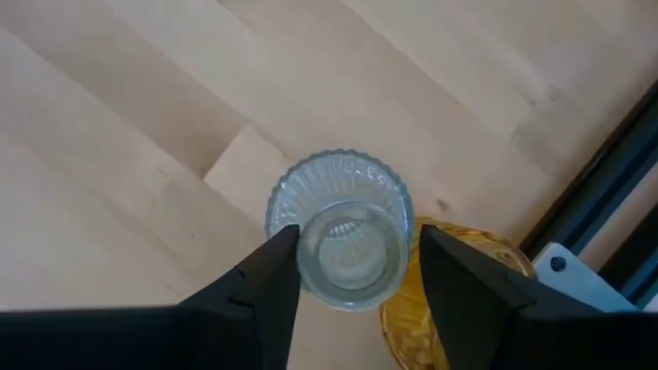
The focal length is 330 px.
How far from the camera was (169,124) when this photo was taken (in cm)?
21.4

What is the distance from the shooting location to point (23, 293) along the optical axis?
0.22 metres

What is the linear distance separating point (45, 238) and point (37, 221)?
1.3cm

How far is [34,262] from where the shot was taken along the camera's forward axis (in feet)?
0.72

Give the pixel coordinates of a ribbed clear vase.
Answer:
(344,230)

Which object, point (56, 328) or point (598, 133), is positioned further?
point (598, 133)

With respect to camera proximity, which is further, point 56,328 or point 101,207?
point 101,207

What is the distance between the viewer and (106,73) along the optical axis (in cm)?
21.3

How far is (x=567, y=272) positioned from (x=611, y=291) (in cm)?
2.6

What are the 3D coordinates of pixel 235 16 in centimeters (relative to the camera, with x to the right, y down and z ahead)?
(-5.9, -10.6, 21.1)

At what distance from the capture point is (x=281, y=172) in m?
0.21

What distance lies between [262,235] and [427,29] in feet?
0.55

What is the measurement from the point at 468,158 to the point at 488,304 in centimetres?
16.1

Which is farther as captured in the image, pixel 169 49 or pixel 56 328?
pixel 169 49

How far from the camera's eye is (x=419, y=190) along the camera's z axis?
214 millimetres

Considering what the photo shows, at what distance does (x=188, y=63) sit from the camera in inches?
8.36

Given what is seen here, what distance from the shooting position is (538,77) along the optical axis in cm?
21.0

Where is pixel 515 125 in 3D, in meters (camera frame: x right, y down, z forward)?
(0.119, -0.037, 0.211)
